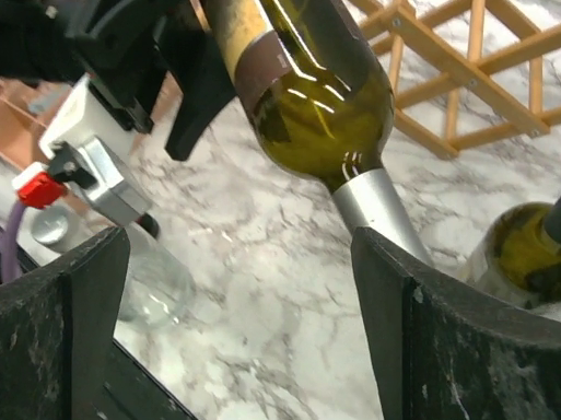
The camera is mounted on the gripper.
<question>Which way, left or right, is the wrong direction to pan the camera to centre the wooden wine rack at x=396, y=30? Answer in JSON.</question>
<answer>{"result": "left"}</answer>
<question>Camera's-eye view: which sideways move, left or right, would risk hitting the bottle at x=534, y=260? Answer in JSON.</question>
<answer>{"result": "right"}</answer>
